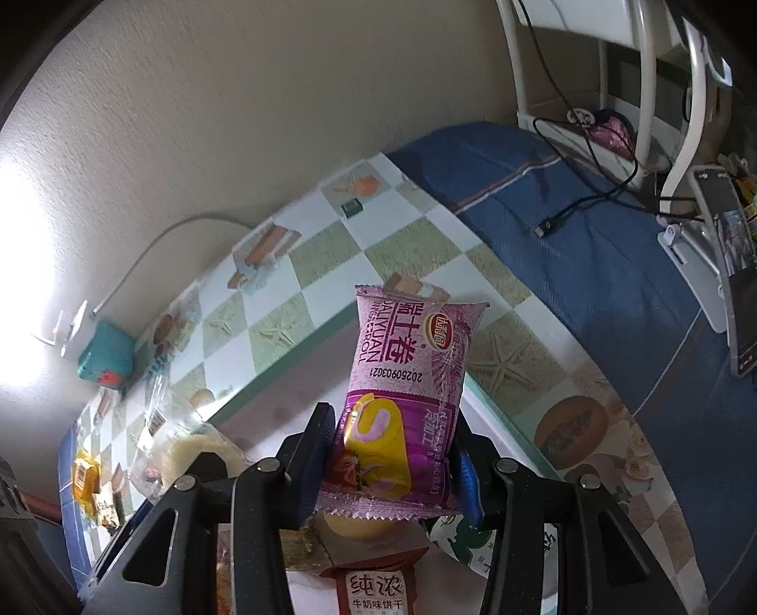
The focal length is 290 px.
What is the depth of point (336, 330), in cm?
19.9
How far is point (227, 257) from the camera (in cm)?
32.1
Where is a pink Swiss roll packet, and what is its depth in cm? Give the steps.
Position in the image: (407, 379)
Opposite edges: (346, 398), (458, 417)
Size in the image = √((458 − 346)² + (417 − 398)²) = 114 px
True size ≈ 4.2 cm
Depth = focal length × true size / size in the image = 290 × 4.2 / 114 = 10.7 cm
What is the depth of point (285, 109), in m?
0.249
